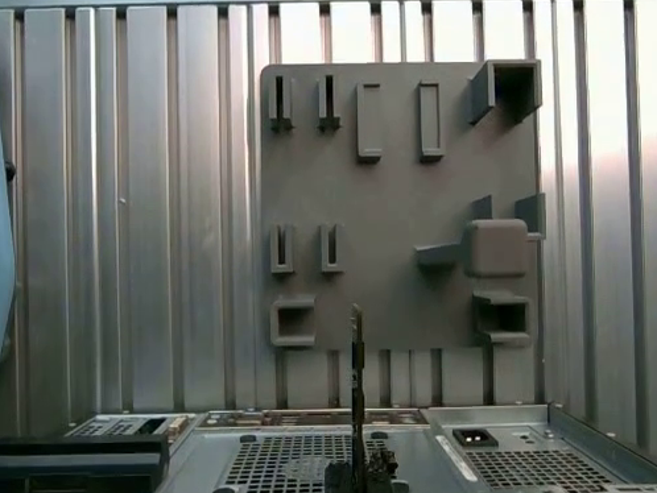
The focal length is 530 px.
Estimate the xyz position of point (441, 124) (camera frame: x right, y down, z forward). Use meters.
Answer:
(0.083, -0.089, 0.389)

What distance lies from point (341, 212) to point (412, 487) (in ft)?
0.68

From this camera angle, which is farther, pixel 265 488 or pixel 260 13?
pixel 260 13

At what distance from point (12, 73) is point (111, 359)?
0.23 metres

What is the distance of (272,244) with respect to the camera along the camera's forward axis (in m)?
0.38

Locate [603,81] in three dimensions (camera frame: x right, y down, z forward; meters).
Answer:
(0.213, -0.128, 0.410)

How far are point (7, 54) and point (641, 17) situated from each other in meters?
0.49

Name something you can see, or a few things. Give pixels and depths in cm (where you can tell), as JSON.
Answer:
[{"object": "plate", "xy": [389, 208], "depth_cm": 39.5}, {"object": "ram", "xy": [358, 355]}]

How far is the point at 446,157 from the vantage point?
0.40 meters

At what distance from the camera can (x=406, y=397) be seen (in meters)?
0.39

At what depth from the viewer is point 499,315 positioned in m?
0.37

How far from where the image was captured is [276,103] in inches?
14.87

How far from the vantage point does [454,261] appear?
29.3cm

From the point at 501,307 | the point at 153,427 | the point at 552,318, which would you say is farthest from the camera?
the point at 552,318

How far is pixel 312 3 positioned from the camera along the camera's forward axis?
1.342 feet

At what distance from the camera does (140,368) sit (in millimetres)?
390

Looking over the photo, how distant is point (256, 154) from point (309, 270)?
9.7 cm

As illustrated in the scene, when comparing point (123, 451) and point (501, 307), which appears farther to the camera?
point (501, 307)
